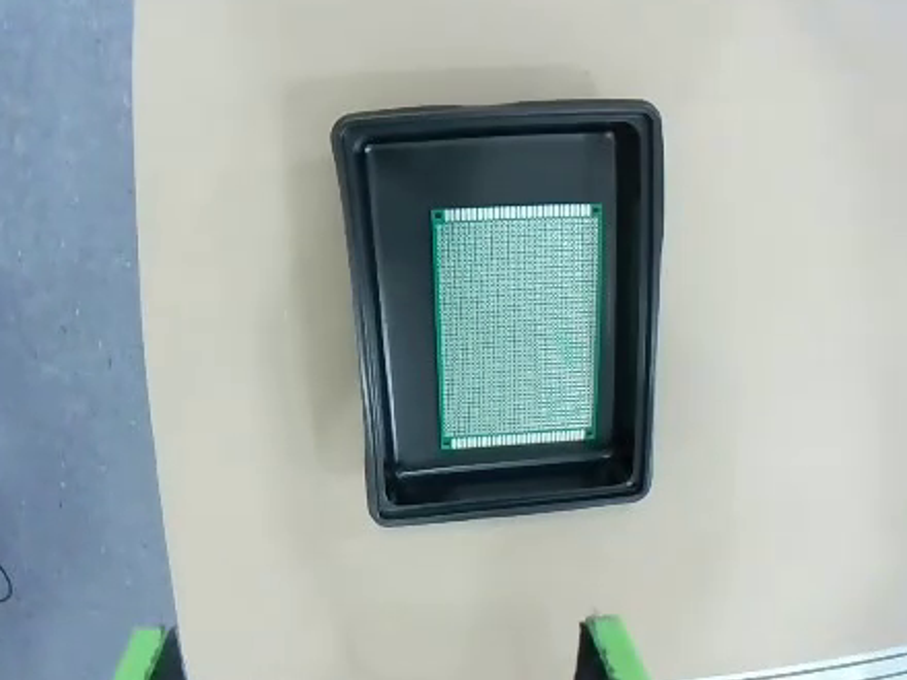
<question>The green board at (518, 270) less wide than 20 cm? Answer yes or no.</question>
<answer>Yes</answer>
<question>distance from camera to the green board at (518, 270)?</question>
<answer>33.9 cm</answer>
